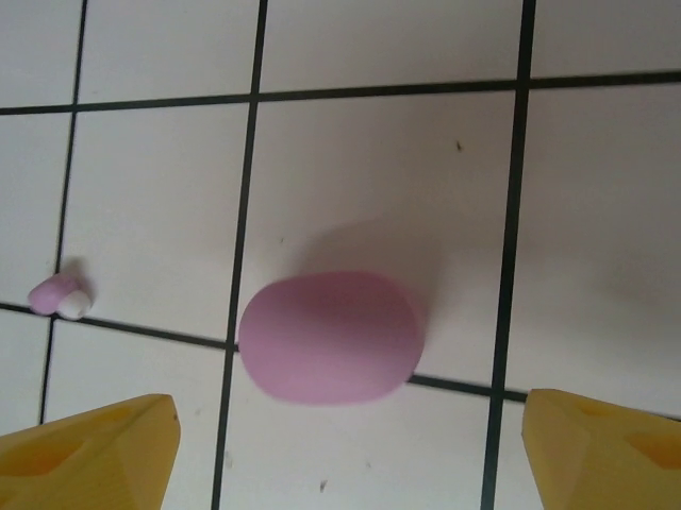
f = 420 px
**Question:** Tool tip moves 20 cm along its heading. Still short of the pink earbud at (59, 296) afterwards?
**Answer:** No.

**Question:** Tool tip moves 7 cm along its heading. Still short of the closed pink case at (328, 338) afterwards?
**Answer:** No.

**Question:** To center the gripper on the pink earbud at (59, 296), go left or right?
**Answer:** Left.

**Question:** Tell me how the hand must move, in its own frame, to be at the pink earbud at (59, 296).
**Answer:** 12.7 cm left, then 2.5 cm down, then 8.9 cm forward.

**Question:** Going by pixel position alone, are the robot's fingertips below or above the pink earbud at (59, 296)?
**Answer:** Below.

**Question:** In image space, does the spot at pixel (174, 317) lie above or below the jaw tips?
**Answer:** Above.

